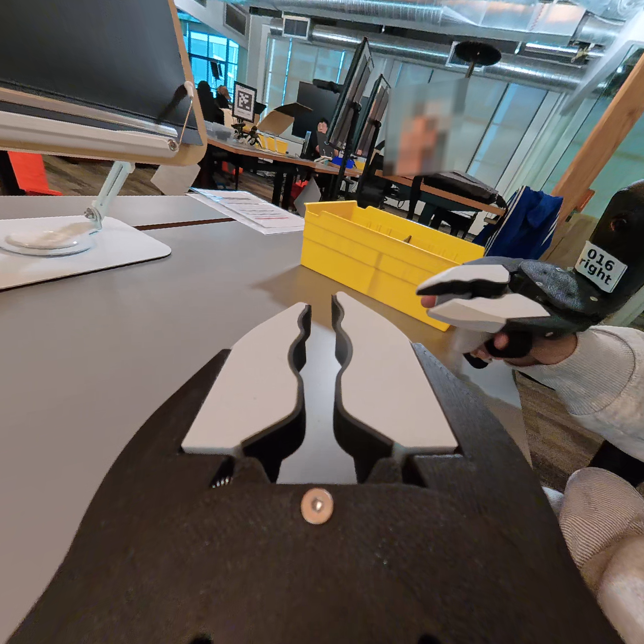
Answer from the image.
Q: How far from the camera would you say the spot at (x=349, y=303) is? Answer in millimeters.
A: Looks like 120 mm.
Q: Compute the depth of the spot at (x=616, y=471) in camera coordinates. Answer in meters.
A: Approximately 0.342 m.
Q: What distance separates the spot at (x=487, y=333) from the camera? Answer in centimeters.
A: Estimated at 22.3 cm.
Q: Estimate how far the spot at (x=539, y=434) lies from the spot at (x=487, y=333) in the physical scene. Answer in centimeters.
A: It comes to 166.2 cm.
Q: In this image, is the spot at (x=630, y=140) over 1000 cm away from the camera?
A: Nope.
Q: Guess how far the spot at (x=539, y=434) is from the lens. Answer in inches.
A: Somewhere near 55.8 in.
